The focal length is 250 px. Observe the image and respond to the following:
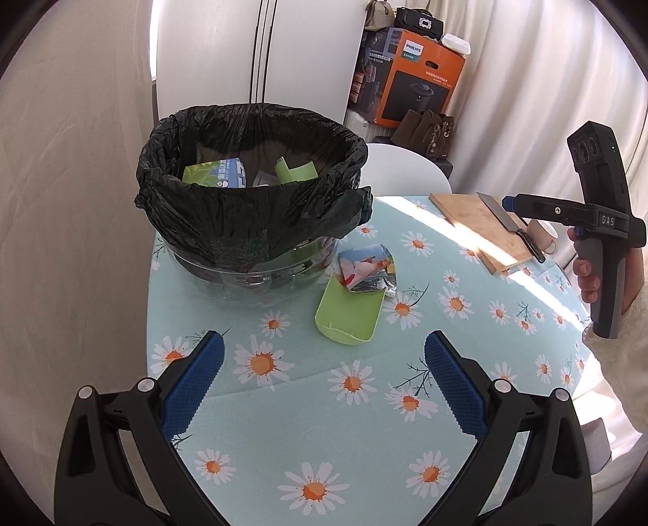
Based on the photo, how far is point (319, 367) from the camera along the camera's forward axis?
0.867 feet

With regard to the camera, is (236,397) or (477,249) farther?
(477,249)

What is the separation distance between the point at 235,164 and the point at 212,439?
325 mm

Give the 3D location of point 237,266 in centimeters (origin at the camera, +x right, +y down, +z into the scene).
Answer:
(-7.5, 0.3, 20.9)

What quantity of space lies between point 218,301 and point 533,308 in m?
0.586

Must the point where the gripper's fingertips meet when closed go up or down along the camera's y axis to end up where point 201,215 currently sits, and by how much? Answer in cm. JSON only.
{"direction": "up", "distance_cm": 6.9}

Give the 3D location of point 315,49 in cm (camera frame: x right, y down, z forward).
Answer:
(-3.7, -103.3, 87.8)

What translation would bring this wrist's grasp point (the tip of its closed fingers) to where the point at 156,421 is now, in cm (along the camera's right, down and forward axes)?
(-4.9, 1.2, -8.1)

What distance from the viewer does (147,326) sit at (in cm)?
25.1

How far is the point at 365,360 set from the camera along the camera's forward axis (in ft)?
0.914

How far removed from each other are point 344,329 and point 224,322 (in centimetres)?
14.4

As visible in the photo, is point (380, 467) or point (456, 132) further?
point (456, 132)

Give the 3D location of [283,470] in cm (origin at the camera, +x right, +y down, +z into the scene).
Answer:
(-3.9, 20.5, 18.0)

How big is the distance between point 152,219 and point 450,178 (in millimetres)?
1367

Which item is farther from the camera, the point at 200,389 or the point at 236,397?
the point at 236,397

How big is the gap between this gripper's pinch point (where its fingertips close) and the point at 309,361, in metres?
0.158

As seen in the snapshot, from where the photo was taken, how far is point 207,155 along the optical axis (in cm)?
31.0

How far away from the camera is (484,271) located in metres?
0.425

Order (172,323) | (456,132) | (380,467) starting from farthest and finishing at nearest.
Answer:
(456,132) → (172,323) → (380,467)

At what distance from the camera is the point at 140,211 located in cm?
68.8

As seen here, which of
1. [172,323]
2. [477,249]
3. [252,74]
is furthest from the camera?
[252,74]

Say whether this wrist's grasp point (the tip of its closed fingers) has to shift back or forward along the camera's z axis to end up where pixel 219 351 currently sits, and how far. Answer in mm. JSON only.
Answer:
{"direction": "back", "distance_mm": 27}

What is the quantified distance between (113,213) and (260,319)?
1.868ft

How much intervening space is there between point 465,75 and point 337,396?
4.859 ft

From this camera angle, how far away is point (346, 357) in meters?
0.278

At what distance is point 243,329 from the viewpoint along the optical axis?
11.00 inches

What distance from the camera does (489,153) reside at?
0.906 m
